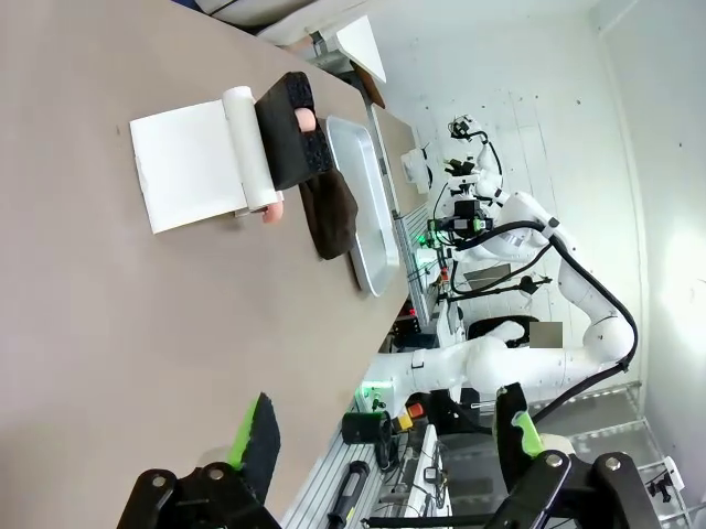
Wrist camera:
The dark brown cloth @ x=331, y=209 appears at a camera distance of 615mm.
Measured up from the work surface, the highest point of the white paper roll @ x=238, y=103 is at 88mm.
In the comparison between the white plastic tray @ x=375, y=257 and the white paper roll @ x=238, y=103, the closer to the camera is the white paper roll.
